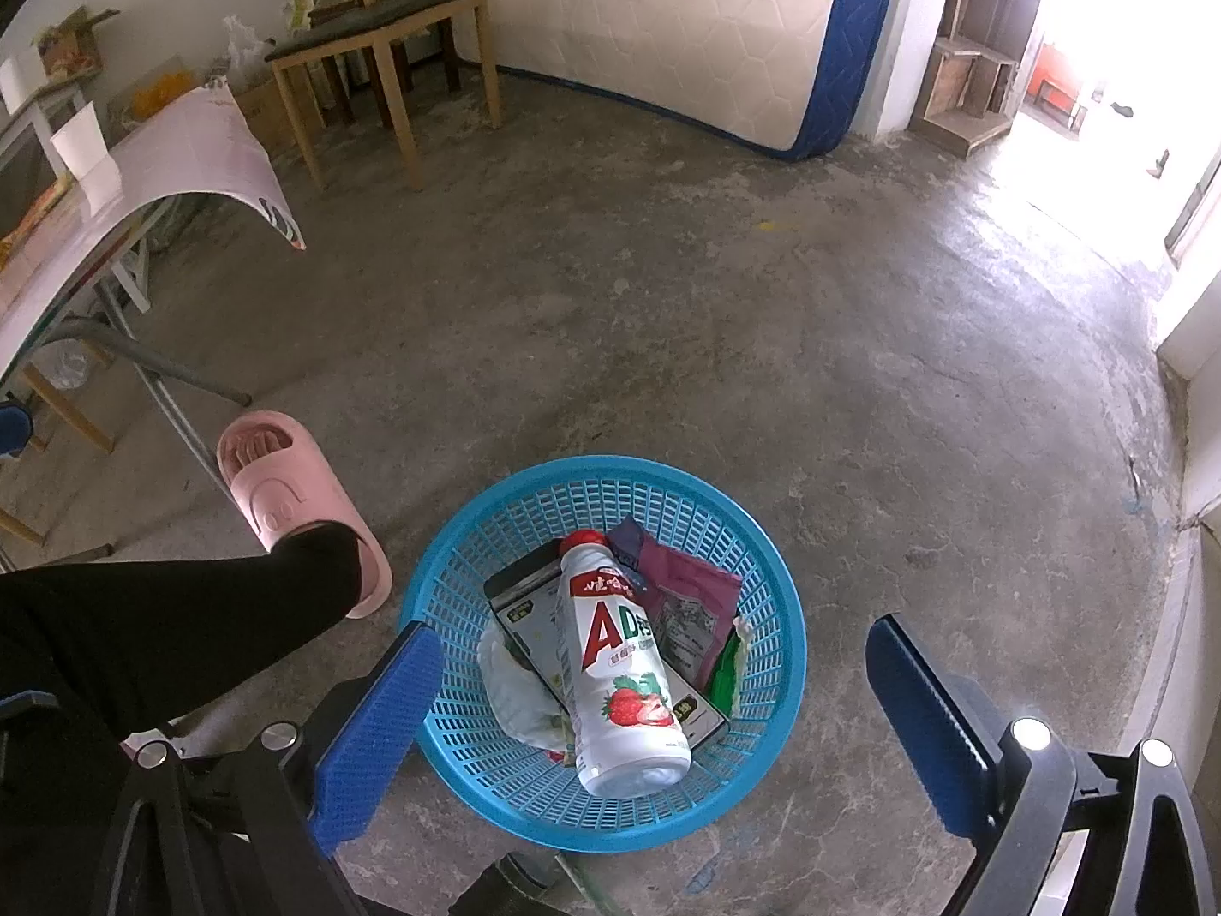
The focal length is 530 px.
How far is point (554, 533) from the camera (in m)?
0.408
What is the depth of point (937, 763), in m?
0.074
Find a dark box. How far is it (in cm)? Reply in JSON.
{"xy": [519, 595], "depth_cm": 40.4}
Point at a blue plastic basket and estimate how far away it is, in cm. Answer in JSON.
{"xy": [763, 721], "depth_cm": 29.9}
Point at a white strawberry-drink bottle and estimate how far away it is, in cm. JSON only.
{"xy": [619, 676], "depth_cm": 29.2}
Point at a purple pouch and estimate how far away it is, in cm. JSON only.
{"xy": [686, 600], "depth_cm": 38.6}
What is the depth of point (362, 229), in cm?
87.1
